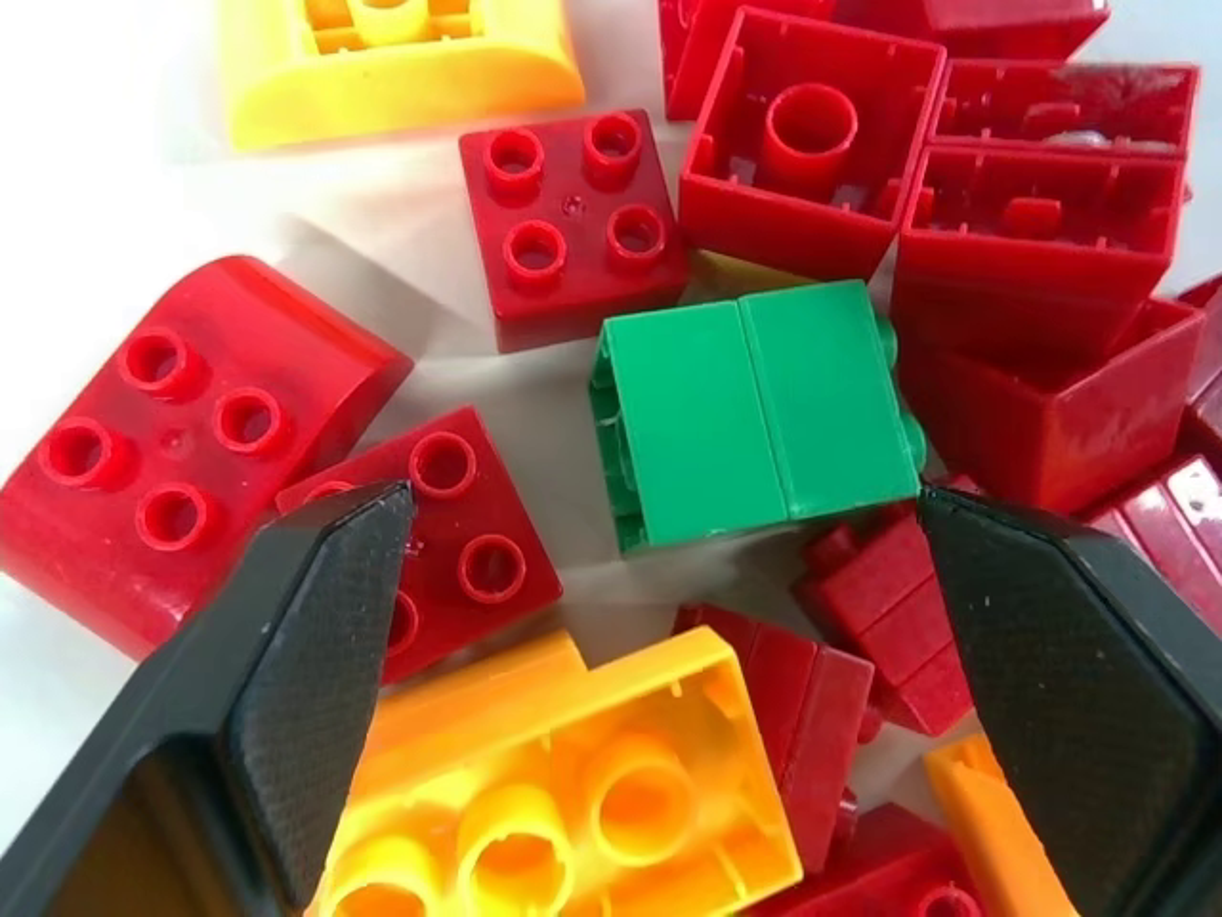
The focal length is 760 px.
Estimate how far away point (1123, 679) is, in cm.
6.4
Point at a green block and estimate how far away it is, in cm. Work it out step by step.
Pixel: (850, 449)
Endpoints: (810, 287), (864, 508)
Span in the image = √((864 - 810)² + (508 - 287)²) = 228 px
Real span ≈ 3.2 cm
Depth = focal length · real span / span in the image = 760 · 3.2 / 228 = 10.7 cm
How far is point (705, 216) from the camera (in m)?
0.108
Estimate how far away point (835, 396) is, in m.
0.103
